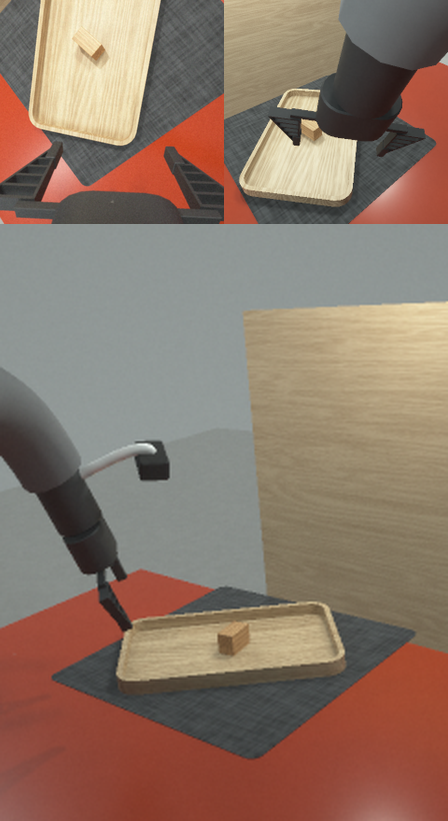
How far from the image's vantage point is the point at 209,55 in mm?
269

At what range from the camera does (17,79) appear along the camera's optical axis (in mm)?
323

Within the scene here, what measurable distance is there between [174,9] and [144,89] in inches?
5.29

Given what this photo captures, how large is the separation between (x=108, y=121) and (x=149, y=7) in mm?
200

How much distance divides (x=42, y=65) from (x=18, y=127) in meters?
0.136

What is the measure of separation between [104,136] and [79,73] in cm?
12.3

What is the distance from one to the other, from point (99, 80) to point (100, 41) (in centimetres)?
6.8

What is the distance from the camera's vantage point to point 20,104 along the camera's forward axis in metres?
0.328

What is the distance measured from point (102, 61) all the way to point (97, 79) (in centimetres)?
3.2

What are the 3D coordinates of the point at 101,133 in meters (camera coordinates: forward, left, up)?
(0.302, 0.020, -0.039)

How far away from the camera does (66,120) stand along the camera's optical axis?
0.310 meters

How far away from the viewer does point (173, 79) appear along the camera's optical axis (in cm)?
27.9

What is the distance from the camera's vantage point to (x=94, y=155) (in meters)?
0.310

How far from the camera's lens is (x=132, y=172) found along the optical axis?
0.993 ft

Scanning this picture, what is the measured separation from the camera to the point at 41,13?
0.933ft

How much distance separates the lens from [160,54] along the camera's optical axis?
27.9cm

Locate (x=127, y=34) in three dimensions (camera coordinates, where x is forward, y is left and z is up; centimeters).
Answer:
(28.2, -2.5, 13.0)

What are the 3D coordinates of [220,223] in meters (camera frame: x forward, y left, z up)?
(0.287, -0.180, -0.187)
